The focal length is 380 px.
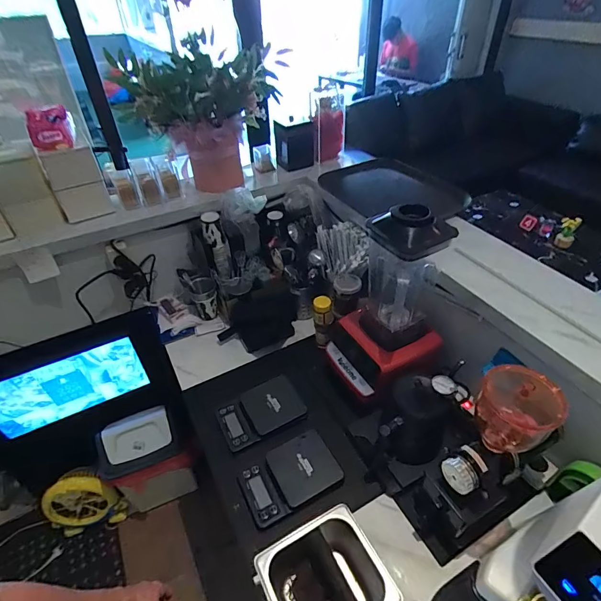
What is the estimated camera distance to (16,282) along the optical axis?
974 millimetres

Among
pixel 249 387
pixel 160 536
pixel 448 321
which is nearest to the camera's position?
pixel 448 321

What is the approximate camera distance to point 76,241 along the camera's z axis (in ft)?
3.156

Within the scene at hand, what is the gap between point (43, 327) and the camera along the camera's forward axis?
1057 mm

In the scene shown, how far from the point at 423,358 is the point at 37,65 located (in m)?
2.469

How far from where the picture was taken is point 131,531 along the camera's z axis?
1404 mm

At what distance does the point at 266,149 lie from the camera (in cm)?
117.2

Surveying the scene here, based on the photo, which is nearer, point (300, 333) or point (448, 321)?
point (448, 321)

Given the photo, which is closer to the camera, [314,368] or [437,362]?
[437,362]

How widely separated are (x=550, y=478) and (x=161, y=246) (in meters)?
1.058

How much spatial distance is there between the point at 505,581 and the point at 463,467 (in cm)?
19.2

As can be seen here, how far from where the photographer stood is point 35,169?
0.911 meters

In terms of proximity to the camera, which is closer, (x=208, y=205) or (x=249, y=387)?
(x=249, y=387)

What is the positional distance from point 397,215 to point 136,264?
29.35 inches

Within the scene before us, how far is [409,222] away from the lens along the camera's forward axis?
0.674m

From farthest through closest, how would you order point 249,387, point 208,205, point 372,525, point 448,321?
point 208,205 → point 249,387 → point 448,321 → point 372,525

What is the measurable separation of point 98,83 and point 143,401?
2.030m

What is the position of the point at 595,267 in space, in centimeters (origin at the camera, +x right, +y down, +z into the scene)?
(144.4, -16.3, 185.7)

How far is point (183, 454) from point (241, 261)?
69.8 cm

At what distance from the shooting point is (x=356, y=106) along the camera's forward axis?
8.246ft

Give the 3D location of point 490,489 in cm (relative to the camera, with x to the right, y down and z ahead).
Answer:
(30.5, 30.4, 61.0)

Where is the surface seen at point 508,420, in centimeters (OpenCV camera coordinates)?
(30.1, 17.3, 55.0)

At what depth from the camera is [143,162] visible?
41.79 inches
